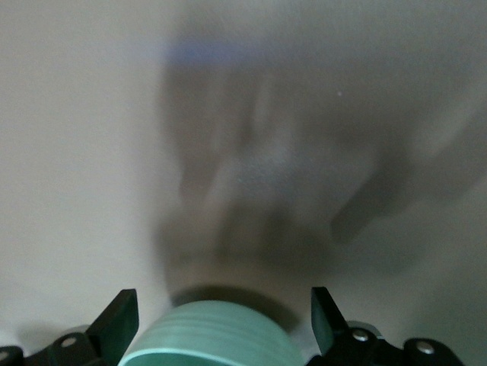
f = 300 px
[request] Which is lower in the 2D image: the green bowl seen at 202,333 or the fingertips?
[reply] the green bowl seen at 202,333
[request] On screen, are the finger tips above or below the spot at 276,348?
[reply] above
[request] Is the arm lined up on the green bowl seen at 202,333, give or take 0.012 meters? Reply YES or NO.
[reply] NO
